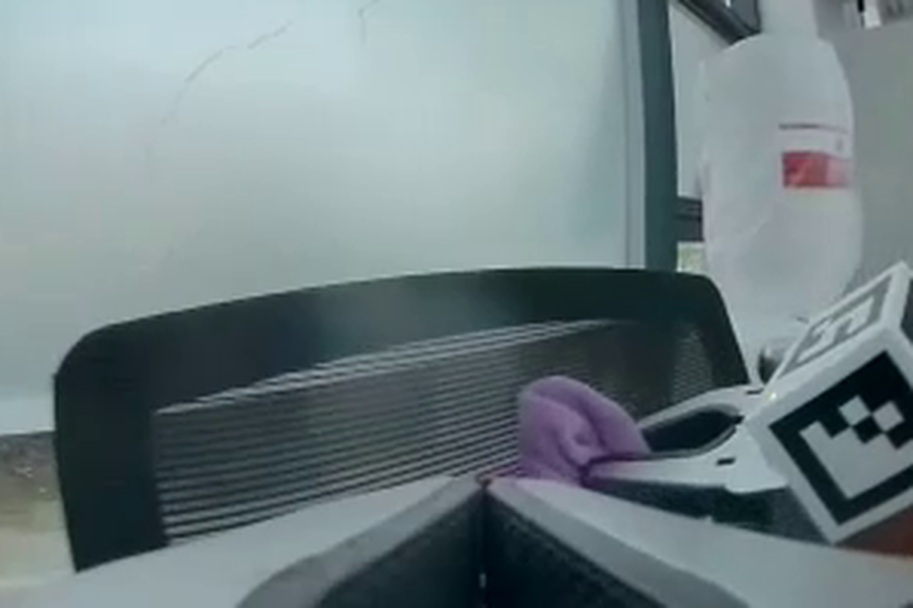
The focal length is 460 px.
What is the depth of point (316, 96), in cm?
73.2
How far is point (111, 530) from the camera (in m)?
0.146
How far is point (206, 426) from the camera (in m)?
0.192
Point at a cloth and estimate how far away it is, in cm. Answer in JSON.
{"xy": [572, 426], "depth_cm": 26.1}
